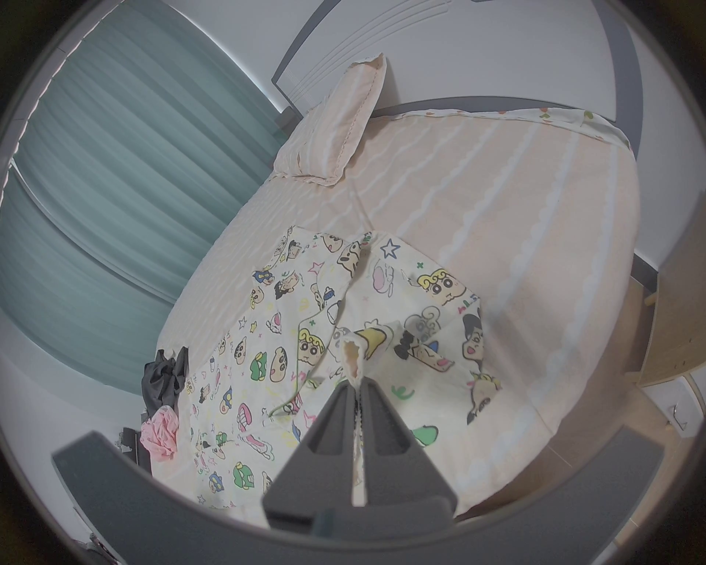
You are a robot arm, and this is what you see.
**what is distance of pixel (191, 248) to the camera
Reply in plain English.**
The range from the camera to pixel (191, 248) is 1.203 metres.

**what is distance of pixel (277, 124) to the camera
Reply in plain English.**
The range from the camera to pixel (277, 124) is 1.151 metres.

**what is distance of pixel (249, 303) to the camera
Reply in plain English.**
The range from the camera to pixel (249, 303) is 0.388 metres.

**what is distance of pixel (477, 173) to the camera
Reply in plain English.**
The range from the camera to pixel (477, 173) is 0.236 metres.

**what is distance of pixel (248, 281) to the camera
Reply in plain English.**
The range from the camera to pixel (248, 281) is 0.444 metres.

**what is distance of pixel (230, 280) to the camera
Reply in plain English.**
The range from the camera to pixel (230, 280) is 0.533 metres.

